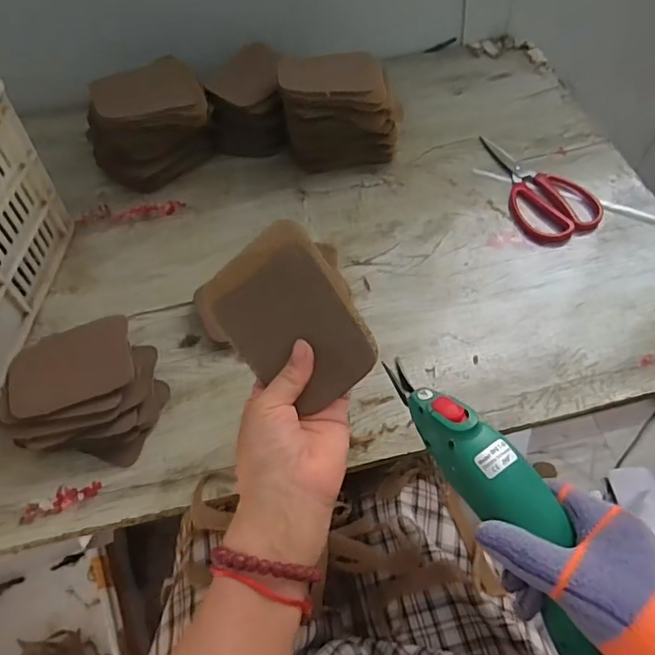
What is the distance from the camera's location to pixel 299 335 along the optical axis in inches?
15.12

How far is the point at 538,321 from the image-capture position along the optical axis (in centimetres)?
56.8

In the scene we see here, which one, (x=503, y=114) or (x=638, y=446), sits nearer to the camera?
(x=503, y=114)

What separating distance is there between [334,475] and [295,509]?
0.035 metres

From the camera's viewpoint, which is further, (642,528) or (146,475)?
(146,475)

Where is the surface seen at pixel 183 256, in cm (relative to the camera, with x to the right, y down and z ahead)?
(-17.1, -8.4, 63.9)

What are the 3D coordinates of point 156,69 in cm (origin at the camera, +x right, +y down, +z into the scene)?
(-21.2, -31.9, 66.3)

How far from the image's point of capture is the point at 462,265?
24.22 inches

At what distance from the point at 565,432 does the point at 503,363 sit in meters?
0.640

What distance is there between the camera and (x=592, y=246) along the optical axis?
2.036ft

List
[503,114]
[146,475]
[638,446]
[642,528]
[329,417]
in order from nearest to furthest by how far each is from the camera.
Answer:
[642,528], [329,417], [146,475], [503,114], [638,446]

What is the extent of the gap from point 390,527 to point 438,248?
1.046 feet

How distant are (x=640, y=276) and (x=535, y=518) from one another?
39.5 cm

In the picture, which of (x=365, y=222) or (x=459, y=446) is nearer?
(x=459, y=446)

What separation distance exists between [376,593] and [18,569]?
763 millimetres

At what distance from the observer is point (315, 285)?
0.379 metres

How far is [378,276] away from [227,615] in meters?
0.392

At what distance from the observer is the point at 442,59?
2.793ft

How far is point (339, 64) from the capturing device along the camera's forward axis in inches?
25.65

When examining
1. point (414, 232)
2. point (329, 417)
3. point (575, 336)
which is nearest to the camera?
point (329, 417)

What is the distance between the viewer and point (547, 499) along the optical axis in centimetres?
32.9

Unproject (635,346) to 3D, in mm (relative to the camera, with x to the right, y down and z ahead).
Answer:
(314, 19, 546)

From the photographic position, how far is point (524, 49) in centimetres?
85.8
